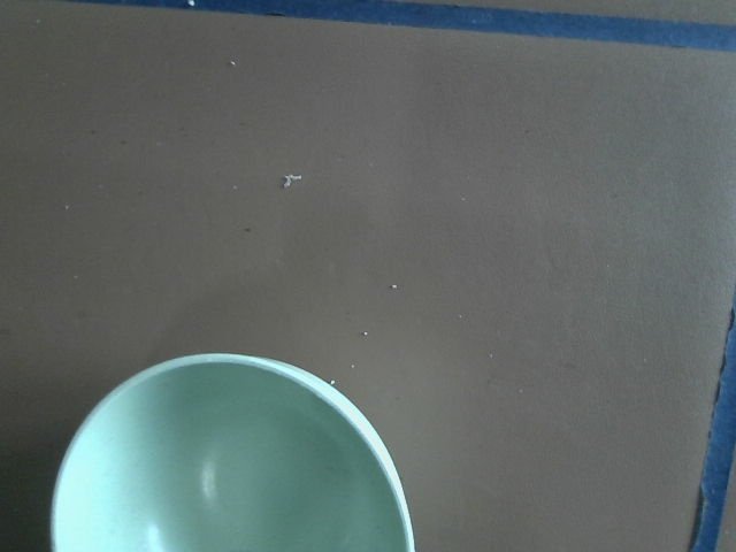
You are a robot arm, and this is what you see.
What depth would a depth sensor at the camera report for point [504, 345]? Answer in centimeters. Answer in JSON. -> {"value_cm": 22.4}
Is distance camera to point [585, 138] smaller than 46 cm? Answer in JSON. -> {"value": true}
Depth of point [209, 392] from the viewer? Answer in centimeters. Answer in JSON. -> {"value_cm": 21.3}
which one closer to camera, point [522, 280] or point [44, 152]? Answer in JSON. -> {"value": "point [522, 280]"}
distance from point [522, 280] to point [209, 392]? Answer in centimeters. Answer in JSON. -> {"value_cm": 13.6}
what is distance of point [365, 359] to the camera
Answer in centimeters. Answer in JSON. -> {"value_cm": 23.4}
